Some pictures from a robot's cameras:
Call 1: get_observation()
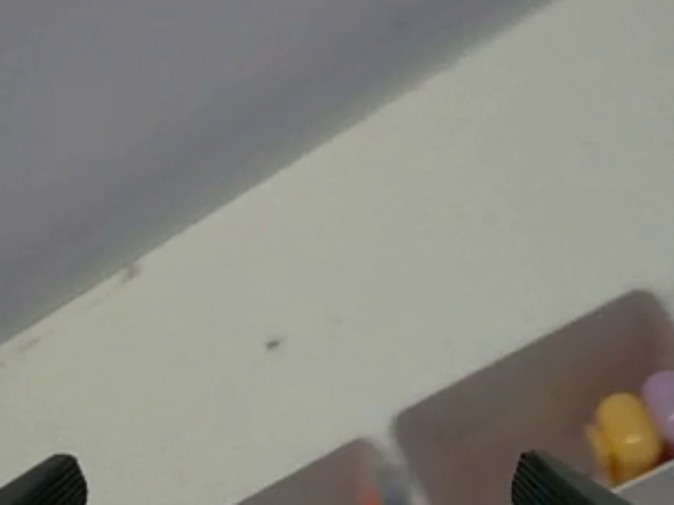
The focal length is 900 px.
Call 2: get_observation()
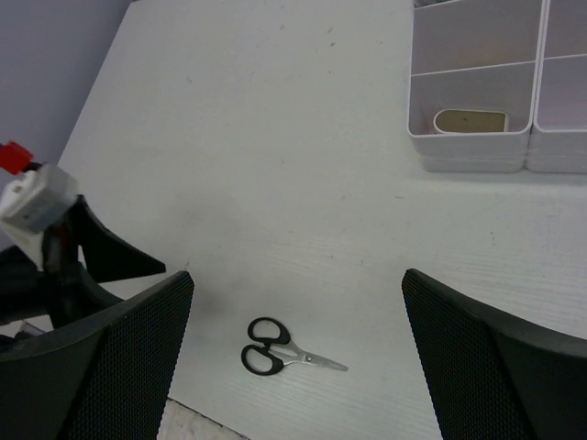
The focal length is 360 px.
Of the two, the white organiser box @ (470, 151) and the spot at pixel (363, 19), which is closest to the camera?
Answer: The white organiser box @ (470, 151).
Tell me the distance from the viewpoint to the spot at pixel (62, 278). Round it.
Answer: 27 centimeters.
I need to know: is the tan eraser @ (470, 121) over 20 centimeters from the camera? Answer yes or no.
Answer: Yes.
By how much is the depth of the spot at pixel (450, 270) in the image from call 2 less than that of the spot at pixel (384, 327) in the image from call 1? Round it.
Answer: 14 centimeters.
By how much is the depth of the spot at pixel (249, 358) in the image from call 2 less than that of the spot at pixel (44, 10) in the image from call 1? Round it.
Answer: 7 centimeters.
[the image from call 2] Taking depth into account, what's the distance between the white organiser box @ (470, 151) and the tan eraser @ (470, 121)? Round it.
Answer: 3 centimeters.
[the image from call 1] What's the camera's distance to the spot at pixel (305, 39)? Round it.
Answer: 53 centimeters.
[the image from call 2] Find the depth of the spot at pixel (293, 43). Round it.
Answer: 52 centimeters.
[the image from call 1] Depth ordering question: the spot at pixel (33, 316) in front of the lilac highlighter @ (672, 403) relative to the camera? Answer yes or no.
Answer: No.
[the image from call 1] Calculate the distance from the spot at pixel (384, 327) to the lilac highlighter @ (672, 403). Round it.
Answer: 21 centimeters.
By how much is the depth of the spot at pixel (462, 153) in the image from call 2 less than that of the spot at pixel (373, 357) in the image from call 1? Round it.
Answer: 14 centimeters.
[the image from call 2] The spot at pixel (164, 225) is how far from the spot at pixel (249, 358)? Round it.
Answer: 24 centimeters.
